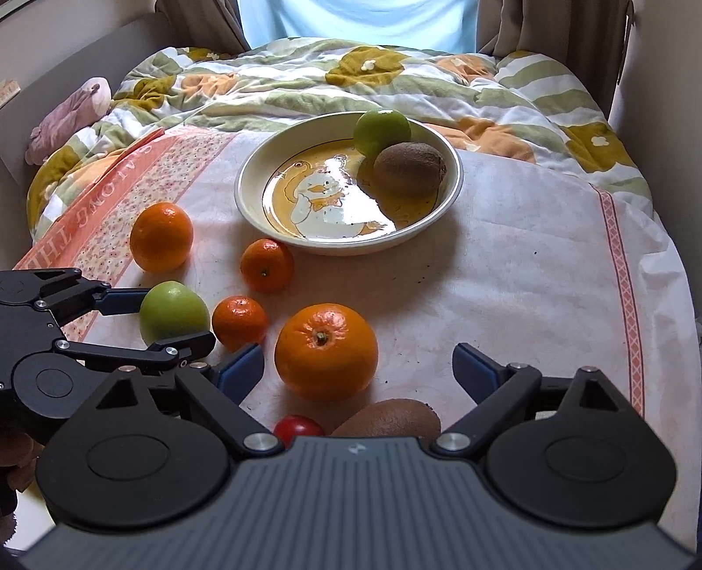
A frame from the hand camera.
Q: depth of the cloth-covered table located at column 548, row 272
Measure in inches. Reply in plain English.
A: The cloth-covered table located at column 548, row 272 has a depth from the camera of 9.1 inches.
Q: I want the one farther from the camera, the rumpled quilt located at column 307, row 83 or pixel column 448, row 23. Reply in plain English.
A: Between the rumpled quilt located at column 307, row 83 and pixel column 448, row 23, the one lying at greater depth is pixel column 448, row 23.
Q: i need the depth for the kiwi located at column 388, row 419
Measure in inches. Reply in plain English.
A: From the look of it, the kiwi located at column 388, row 419 is 6.0 inches from the camera.
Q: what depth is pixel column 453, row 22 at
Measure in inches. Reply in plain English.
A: Pixel column 453, row 22 appears at a camera distance of 42.5 inches.
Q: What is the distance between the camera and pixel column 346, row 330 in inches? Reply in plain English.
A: Along the camera's viewing axis, pixel column 346, row 330 is 6.8 inches out.
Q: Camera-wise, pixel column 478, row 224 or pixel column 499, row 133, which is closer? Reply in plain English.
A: Of the two, pixel column 478, row 224 and pixel column 499, row 133, the one nearest the camera is pixel column 478, row 224.
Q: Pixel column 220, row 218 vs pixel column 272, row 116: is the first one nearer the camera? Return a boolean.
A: True
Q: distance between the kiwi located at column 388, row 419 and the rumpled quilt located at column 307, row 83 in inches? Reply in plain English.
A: The Euclidean distance from the kiwi located at column 388, row 419 to the rumpled quilt located at column 307, row 83 measures 38.7 inches.
